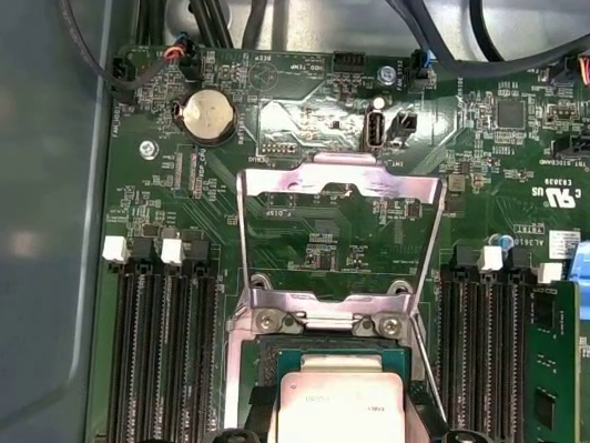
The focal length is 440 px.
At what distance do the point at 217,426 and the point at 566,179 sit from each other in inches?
6.64

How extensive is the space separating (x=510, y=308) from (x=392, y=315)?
4.6 cm

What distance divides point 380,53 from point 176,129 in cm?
9.5

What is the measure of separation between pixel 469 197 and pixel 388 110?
0.157ft

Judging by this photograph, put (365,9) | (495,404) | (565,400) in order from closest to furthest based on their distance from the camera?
(565,400), (495,404), (365,9)

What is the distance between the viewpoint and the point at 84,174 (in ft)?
0.545

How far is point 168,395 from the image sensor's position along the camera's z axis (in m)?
0.167

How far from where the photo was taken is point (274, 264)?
0.566ft

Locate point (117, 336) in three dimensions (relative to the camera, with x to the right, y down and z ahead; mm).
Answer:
(-67, 44, 169)

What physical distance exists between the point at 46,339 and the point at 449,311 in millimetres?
142

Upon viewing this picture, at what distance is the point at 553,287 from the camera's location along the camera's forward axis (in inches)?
5.86

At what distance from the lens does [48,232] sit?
0.144m

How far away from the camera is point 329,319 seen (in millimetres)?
164

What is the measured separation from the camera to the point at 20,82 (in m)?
0.126

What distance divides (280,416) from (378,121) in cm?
11.0

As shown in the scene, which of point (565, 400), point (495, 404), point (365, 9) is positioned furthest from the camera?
point (365, 9)

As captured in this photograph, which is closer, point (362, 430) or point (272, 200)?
point (362, 430)

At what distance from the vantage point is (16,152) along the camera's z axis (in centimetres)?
12.5

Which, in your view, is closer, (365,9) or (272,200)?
(272,200)

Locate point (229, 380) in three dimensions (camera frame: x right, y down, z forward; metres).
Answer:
(-0.025, 0.060, 0.167)

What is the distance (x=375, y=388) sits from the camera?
0.147 metres

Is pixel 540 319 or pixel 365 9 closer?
pixel 540 319

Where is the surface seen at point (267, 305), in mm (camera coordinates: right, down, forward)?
(-10, 32, 167)
